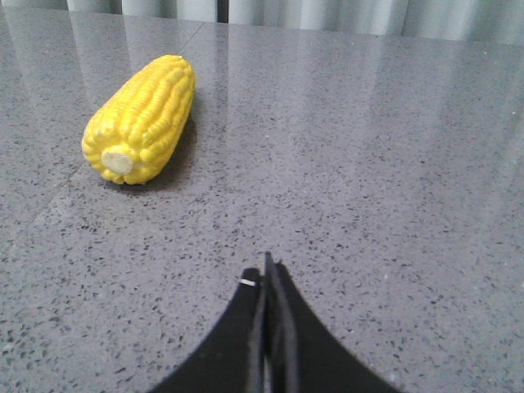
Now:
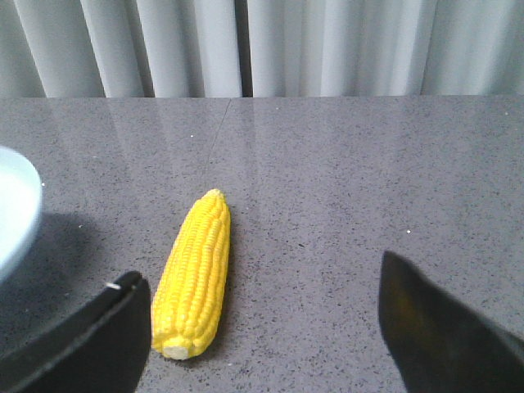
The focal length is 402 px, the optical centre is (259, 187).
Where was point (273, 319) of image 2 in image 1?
[237, 166]
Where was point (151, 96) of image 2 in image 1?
[119, 13]
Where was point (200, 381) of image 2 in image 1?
[145, 205]
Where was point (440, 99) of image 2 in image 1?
[420, 40]
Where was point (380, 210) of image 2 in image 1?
[358, 101]
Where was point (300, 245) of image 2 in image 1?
[272, 119]
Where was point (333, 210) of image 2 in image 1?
[309, 99]
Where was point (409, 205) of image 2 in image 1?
[389, 100]
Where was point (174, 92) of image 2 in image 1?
[144, 13]
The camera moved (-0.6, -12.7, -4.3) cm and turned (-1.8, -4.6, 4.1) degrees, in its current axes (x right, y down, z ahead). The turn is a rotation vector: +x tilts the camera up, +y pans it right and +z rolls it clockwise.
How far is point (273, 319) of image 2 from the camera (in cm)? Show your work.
In image 1: (237, 166)
Lens distortion: small
With the camera's turn undone = (237, 166) rotated by (1.8, 4.6, -4.1) degrees = (267, 154)
Parallax in y = 154 - 319 = -165 px
Pixels from centre = 154 - 187 = -33 px
Depth = (focal length * move down - pixels from centre * move ahead) / parallax = (402 * (-12.7) - (-33) * (-4.3)) / (-165) = (-5105.4 - 141.9) / (-165) = -5247.3 / (-165) = 31.8 cm
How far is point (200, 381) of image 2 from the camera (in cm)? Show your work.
In image 1: (145, 205)
Lens distortion: small
With the camera's turn undone = (145, 205) rotated by (1.8, 4.6, -4.1) degrees = (180, 199)
Parallax in y = 199 - 381 = -182 px
Pixels from centre = 199 - 187 = 12 px
Depth = (focal length * move down - pixels from centre * move ahead) / parallax = (402 * (-12.7) - 12 * (-4.3)) / (-182) = (-5105.4 - (-51.6)) / (-182) = -5053.8 / (-182) = 27.8 cm
